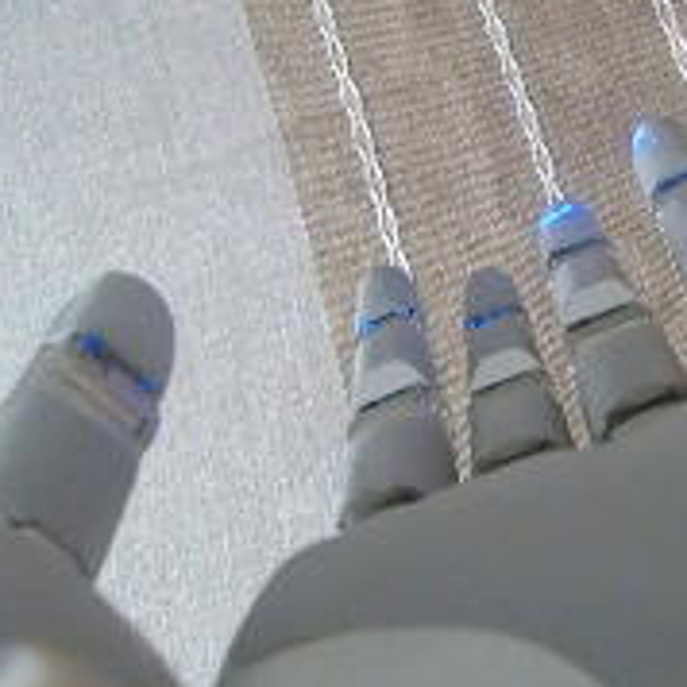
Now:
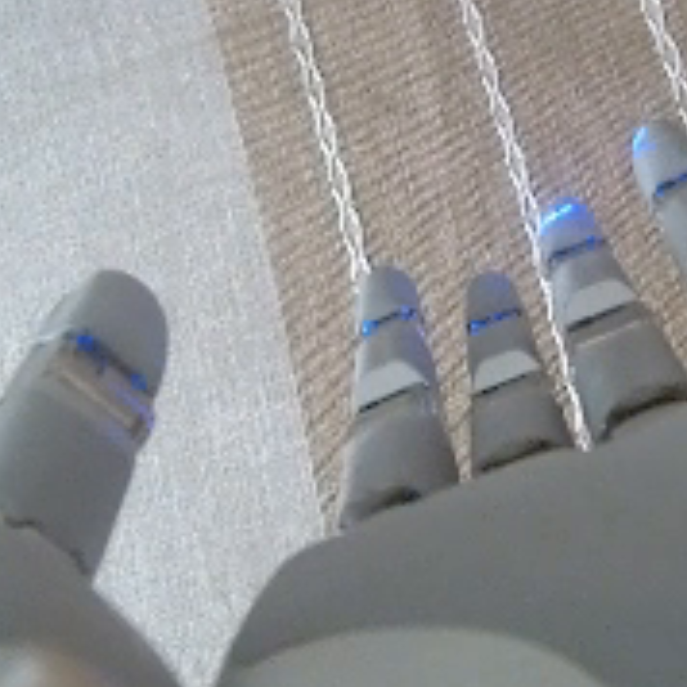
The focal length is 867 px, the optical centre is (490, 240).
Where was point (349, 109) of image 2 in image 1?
[409, 202]
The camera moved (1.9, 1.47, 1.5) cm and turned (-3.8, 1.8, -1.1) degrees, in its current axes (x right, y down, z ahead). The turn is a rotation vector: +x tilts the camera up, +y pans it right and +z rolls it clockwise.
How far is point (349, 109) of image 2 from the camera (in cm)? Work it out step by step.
In image 1: (409, 202)
Lens distortion: small, but non-square pixels can throw off triangulation
Depth ≈ 52.8 cm
